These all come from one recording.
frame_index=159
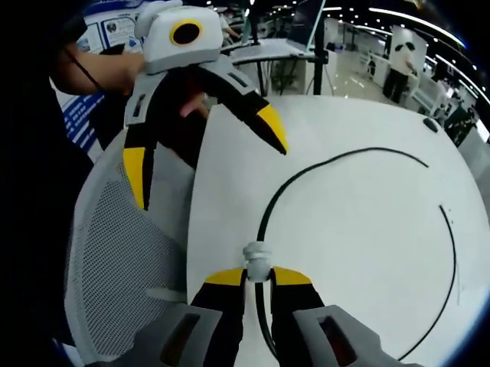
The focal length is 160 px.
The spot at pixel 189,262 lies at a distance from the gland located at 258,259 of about 15 centimeters.
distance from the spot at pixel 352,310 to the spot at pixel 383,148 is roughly 36 centimeters
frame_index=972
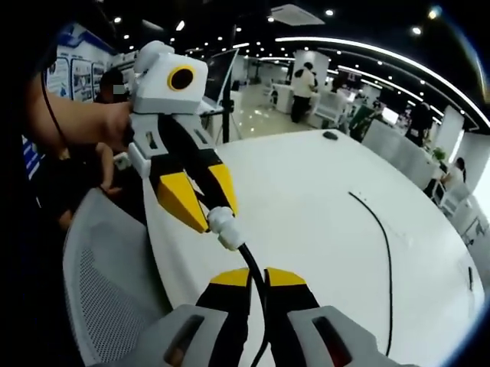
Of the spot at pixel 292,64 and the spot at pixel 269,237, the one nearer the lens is the spot at pixel 269,237.
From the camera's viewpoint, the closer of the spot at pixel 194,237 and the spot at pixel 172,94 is the spot at pixel 172,94.
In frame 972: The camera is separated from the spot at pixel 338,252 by 31 centimeters.
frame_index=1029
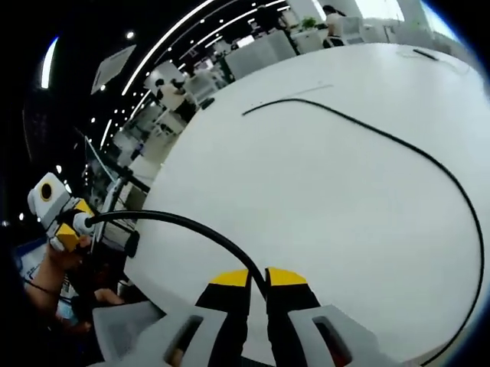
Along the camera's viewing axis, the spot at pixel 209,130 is 57 centimeters out.
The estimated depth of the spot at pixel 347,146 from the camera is 22 centimeters.
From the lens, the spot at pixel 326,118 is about 28 centimeters away.
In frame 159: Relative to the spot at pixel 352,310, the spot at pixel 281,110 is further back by 25 centimeters.
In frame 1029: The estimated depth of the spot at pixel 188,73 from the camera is 233 centimeters.
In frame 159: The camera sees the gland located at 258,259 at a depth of 11 centimeters.
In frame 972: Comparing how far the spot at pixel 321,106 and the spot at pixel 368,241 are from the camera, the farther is the spot at pixel 321,106.
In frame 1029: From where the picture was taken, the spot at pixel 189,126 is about 78 centimeters away.
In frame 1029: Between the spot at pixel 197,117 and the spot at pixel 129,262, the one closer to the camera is the spot at pixel 129,262.
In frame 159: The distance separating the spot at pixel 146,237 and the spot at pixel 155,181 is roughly 9 centimeters.
